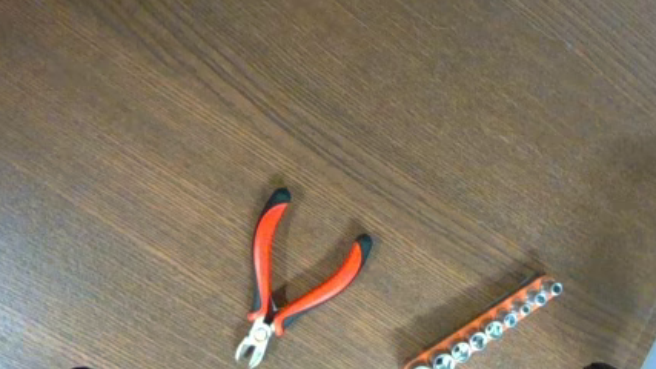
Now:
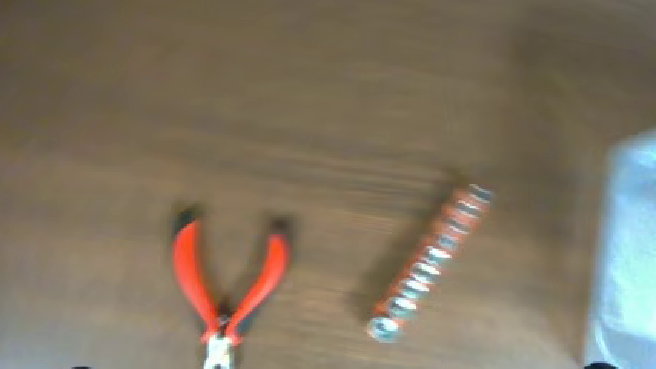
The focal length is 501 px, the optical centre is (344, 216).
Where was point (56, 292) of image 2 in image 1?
[128, 213]
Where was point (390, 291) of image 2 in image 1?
[440, 345]
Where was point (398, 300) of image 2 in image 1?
[444, 356]
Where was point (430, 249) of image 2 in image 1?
[493, 321]
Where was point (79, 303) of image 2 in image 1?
[145, 232]
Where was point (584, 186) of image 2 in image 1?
[642, 318]
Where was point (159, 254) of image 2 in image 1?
[239, 218]
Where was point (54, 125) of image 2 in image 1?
[194, 55]
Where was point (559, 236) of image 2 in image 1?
[604, 354]
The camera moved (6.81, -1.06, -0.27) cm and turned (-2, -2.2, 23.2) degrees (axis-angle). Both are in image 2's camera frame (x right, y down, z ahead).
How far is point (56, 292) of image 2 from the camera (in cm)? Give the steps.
In image 1: (128, 213)
Lens distortion: small
Without the rotation = (128, 213) rotated by (2, 2.2, -23.2) degrees = (163, 276)
Parallax in x = 163 − 56 = 107 px
Pixels from centre = 163 − 344 = -181 px
Depth = (focal length × move right − pixels from centre × move ahead) ÷ parallax = (501 × 6.81 − (-181) × (-0.27)) ÷ 107 = (3411.81 − 48.87) ÷ 107 = 3362.94 ÷ 107 = 31.4 cm
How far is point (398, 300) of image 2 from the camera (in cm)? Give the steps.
In image 1: (444, 356)
Lens distortion: small
Without the rotation = (444, 356) rotated by (2, 2.2, -23.2) degrees = (507, 285)
Parallax in x = 507 − 398 = 109 px
Pixels from centre = 507 − 344 = 163 px
Depth = (focal length × move right − pixels from centre × move ahead) ÷ parallax = (501 × 6.81 − 163 × (-0.27)) ÷ 109 = (3411.81 − (-44.01)) ÷ 109 = 3455.82 ÷ 109 = 31.7 cm
